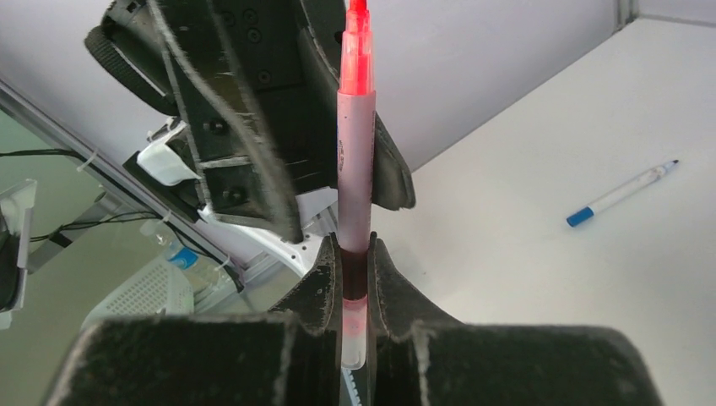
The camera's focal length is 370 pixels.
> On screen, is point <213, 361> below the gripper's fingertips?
Yes.
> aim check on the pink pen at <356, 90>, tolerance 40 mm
No.
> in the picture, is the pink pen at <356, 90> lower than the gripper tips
No.
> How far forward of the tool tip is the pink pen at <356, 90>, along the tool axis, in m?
0.005 m.
